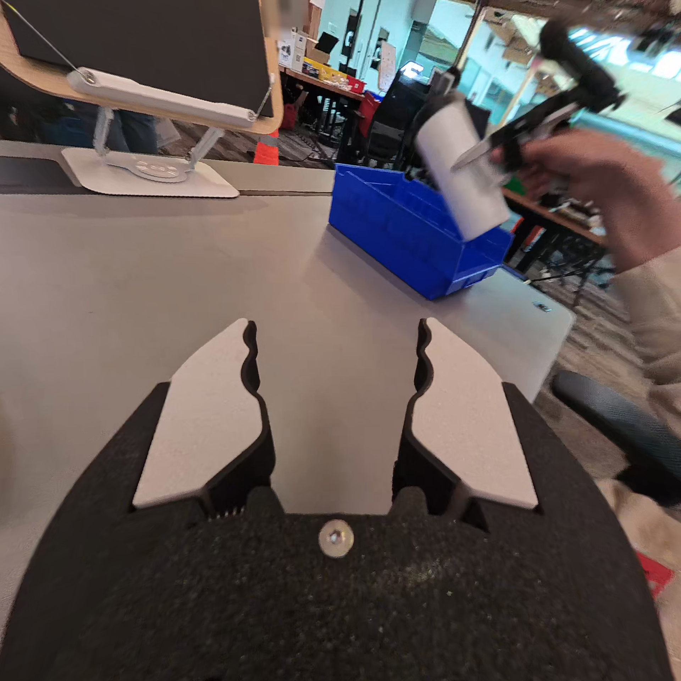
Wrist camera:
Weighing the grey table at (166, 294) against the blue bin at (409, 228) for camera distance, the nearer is the grey table.
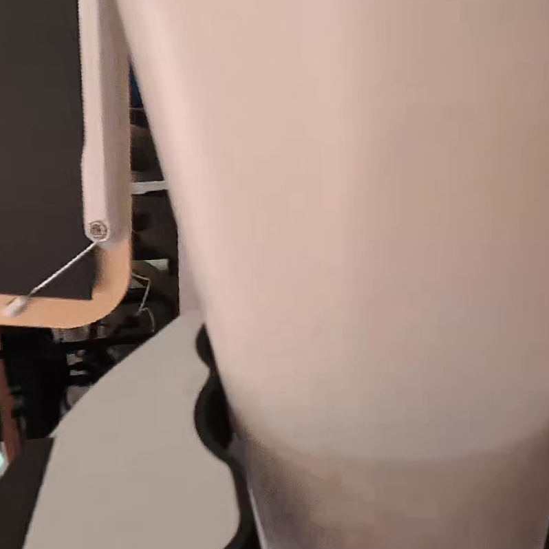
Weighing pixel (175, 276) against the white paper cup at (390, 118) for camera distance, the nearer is the white paper cup at (390, 118).
